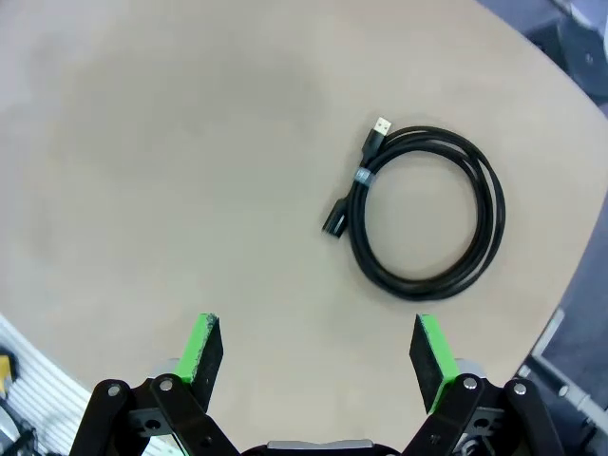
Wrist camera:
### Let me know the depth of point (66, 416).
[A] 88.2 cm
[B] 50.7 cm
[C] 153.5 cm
B

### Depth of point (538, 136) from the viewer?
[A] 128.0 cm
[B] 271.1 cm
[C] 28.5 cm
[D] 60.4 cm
C

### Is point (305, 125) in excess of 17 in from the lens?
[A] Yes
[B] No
B

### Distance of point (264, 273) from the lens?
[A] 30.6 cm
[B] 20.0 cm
A

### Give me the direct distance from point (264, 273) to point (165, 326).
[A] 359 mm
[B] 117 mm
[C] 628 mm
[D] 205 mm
B

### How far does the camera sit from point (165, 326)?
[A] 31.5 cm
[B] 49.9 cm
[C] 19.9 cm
A

